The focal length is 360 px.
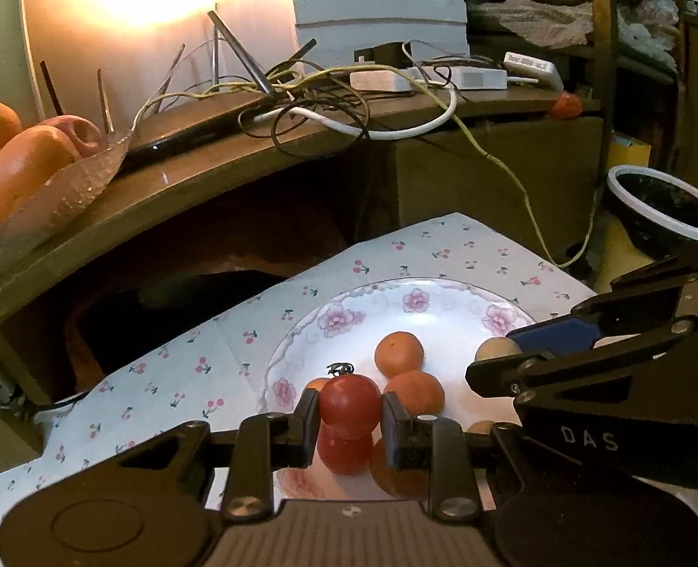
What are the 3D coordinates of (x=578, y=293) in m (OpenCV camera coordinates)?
(0.199, 0.005, 0.270)

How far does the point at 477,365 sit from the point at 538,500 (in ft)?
0.350

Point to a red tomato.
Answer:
(349, 405)

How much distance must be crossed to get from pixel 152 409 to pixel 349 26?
65.3cm

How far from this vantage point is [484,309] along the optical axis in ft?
0.777

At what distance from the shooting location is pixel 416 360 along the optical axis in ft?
0.707

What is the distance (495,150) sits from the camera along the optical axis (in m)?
0.376

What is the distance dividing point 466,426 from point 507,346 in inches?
2.44

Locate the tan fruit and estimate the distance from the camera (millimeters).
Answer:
[492,348], 164 millimeters

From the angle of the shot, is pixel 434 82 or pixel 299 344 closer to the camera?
pixel 299 344

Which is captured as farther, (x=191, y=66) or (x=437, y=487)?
(x=191, y=66)

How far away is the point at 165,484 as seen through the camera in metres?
0.059

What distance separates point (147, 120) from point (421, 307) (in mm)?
411

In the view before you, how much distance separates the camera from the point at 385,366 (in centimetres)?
21.5

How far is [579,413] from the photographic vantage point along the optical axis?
7.2cm

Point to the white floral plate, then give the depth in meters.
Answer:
(416, 301), 0.257 meters

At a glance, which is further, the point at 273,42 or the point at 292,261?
the point at 273,42

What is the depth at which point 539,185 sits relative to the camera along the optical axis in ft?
1.439

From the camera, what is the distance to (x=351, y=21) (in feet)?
1.742

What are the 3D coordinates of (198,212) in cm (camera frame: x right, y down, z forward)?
(-16.0, -7.8, 35.9)
